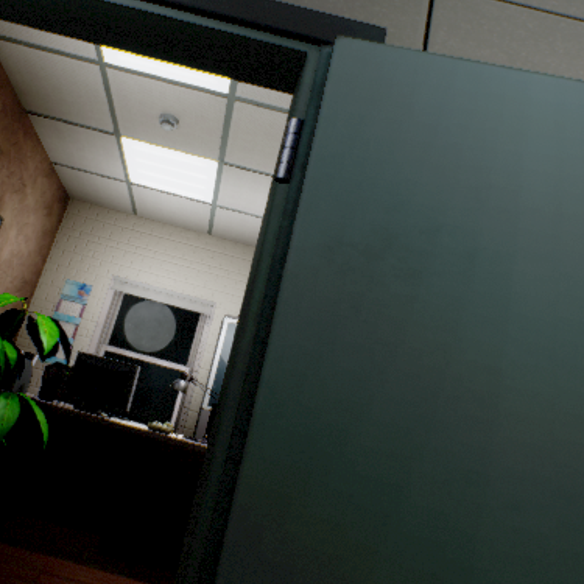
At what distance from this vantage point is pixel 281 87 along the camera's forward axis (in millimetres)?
1554

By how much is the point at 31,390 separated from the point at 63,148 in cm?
282

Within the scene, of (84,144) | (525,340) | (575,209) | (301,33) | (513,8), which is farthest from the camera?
(84,144)

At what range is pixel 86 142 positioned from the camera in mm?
4599

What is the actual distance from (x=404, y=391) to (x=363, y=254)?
0.30 m

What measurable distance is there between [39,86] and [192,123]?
1.34 m

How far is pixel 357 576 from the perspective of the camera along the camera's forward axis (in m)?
0.99

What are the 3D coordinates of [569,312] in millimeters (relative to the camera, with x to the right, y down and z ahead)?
(577, 36, 1182)

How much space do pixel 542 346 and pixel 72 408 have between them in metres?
3.24

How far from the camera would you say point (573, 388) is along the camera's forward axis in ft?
3.74

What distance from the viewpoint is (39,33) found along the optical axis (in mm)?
3198

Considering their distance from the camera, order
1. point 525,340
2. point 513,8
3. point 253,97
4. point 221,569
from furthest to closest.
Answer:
point 253,97, point 513,8, point 525,340, point 221,569

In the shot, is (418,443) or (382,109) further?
(382,109)

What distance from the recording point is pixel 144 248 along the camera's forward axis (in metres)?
6.19

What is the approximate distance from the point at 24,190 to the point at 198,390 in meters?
3.00

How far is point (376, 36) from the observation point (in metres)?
1.42

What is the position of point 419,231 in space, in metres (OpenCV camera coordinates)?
(0.28, -0.14, 1.19)

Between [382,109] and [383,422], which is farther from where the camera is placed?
[382,109]

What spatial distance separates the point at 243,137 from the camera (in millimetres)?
4072

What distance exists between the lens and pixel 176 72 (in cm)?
339

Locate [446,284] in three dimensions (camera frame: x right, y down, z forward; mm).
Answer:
(326, -23, 1163)

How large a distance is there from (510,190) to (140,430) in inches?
118

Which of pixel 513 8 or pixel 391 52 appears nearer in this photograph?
pixel 391 52
